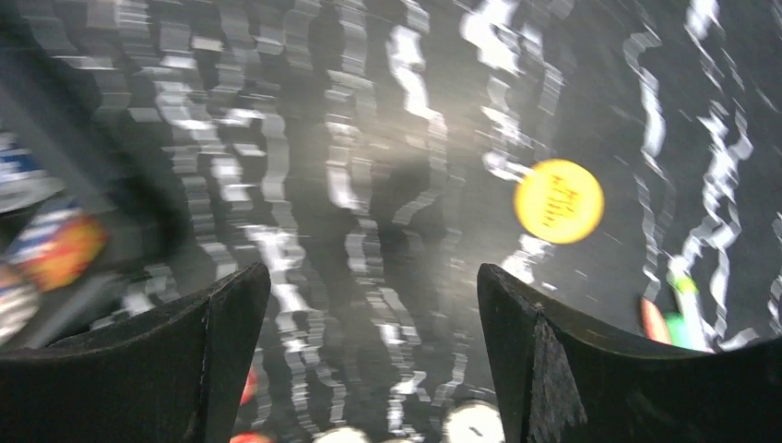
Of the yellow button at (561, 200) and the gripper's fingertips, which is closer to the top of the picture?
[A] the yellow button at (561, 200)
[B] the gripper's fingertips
[A] the yellow button at (561, 200)
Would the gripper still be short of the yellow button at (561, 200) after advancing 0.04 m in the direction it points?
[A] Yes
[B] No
[A] Yes
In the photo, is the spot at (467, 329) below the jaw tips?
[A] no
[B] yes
[B] yes
